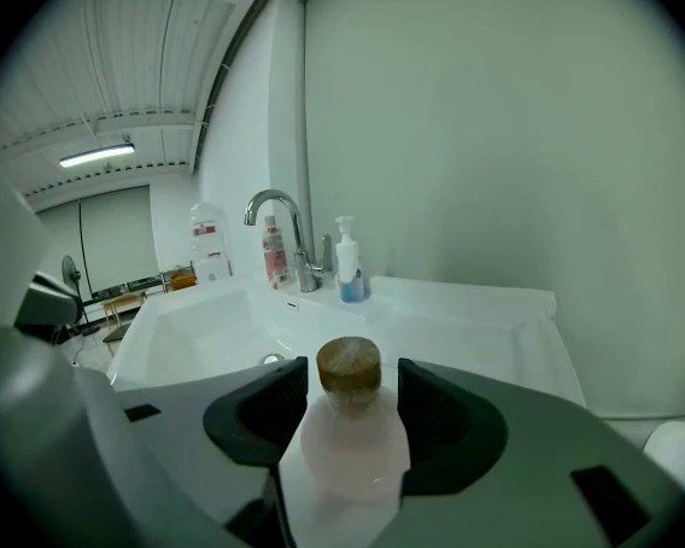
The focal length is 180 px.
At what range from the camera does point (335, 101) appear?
52.8 cm

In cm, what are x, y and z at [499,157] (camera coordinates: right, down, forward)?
(33.3, -24.7, 26.9)

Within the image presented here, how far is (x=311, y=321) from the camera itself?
0.404 meters

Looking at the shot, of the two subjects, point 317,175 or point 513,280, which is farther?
point 317,175

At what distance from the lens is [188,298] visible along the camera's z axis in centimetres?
53.2

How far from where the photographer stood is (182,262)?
10.710ft

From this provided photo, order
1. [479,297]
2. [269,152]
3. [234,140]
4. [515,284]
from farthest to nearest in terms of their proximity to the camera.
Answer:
[234,140]
[269,152]
[515,284]
[479,297]

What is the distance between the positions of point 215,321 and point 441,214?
2.435ft

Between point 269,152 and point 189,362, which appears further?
point 269,152

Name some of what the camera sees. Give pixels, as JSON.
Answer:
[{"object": "small round pale-pink bottle", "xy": [351, 437]}]

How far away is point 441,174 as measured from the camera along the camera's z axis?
1.207 feet

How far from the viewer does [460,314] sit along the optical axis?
25.9cm

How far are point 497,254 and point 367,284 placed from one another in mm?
299

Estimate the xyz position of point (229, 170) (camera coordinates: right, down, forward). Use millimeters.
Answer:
(-772, -693, 1032)

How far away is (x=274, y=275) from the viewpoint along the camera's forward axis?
513 millimetres

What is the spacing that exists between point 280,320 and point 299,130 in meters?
0.770

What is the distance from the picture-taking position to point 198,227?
4.195 feet

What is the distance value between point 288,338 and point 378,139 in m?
0.621
